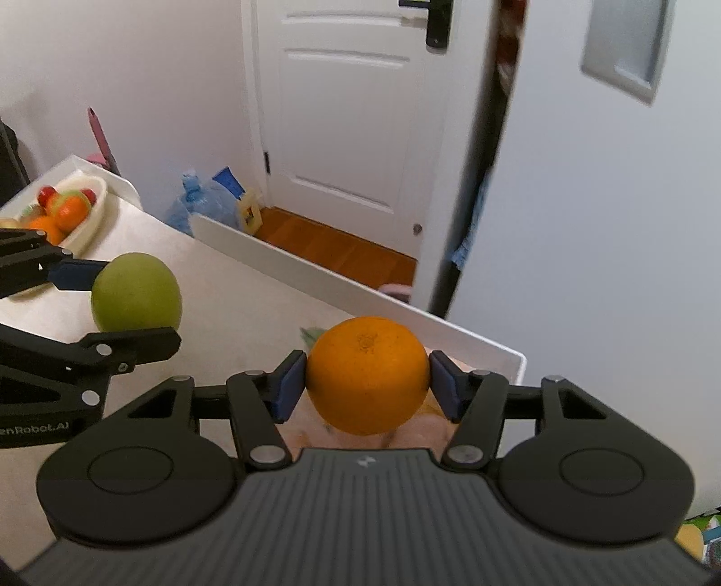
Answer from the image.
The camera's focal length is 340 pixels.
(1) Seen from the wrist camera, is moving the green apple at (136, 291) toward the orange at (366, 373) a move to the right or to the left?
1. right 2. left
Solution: 1
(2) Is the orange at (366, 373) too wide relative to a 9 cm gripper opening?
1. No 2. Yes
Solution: 1
